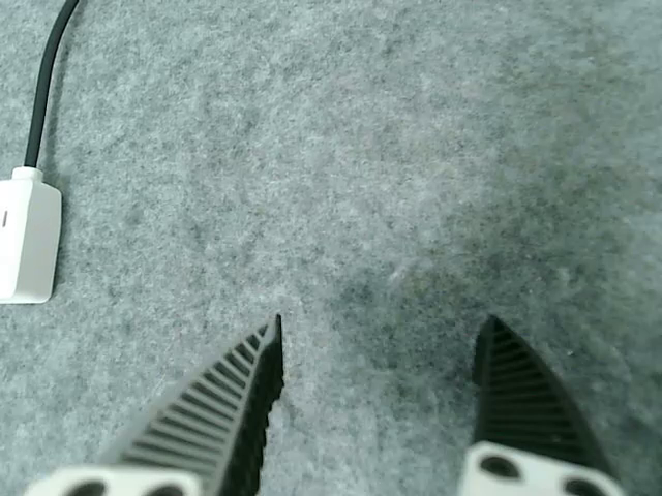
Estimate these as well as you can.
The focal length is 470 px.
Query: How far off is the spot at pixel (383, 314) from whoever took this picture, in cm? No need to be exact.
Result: 16 cm
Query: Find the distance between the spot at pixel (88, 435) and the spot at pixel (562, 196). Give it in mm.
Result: 185 mm
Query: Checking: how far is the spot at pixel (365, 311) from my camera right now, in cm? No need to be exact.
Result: 16 cm
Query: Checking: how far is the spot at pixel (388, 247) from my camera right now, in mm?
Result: 159 mm
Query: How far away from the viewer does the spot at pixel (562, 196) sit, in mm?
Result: 149 mm
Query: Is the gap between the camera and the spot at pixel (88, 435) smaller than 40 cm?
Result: yes
